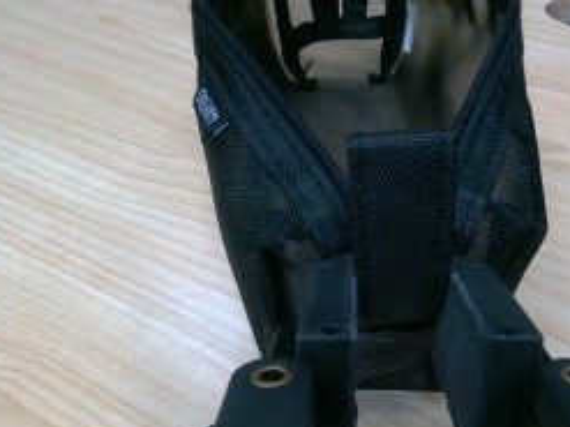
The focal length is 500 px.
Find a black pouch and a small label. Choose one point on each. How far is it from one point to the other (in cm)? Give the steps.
Black pouch: pixel (375, 153), depth ≈ 8.2 cm
Small label: pixel (213, 123), depth ≈ 10.0 cm
Offset in the image plane ≈ 3.3 cm
Depth offset = 10.0 - 8.2 = 1.8 cm
Total distance = √(offset in the image plane² + depth offset²) = √(3.3² + 1.8²) = 3.8 cm
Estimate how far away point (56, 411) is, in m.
0.152
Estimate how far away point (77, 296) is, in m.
0.181
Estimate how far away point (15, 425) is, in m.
0.149
